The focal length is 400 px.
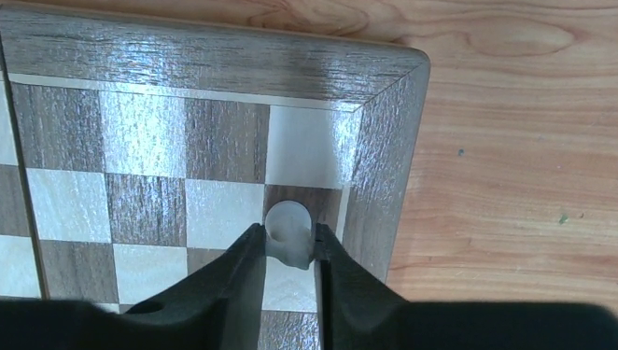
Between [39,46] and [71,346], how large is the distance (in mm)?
131

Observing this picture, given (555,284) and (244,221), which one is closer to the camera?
(244,221)

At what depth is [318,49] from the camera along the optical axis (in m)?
0.136

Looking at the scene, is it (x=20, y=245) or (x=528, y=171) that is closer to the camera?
(x=20, y=245)

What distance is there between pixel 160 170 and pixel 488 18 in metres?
0.140

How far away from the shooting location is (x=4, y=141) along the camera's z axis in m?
0.141

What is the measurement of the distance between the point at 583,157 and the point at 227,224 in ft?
0.532

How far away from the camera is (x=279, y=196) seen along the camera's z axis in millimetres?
156

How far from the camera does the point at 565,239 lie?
200mm

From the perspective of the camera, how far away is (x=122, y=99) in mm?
138

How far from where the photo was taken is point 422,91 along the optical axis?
0.144 m

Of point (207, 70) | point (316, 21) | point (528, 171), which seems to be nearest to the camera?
point (207, 70)

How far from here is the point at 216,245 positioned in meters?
0.163

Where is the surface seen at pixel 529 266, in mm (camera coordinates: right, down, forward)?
(114, 47, 205)

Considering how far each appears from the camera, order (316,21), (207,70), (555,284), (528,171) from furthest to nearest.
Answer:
1. (555,284)
2. (528,171)
3. (316,21)
4. (207,70)

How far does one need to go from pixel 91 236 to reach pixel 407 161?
0.127m

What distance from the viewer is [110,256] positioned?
0.531 ft

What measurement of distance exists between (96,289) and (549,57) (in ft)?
0.697

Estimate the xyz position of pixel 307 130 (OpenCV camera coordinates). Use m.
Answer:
(-0.001, -0.016, 0.147)

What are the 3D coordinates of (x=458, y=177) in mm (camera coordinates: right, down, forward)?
(69, 1, 185)

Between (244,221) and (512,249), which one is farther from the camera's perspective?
(512,249)

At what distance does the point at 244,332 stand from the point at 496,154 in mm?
139

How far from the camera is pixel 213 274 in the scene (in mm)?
94
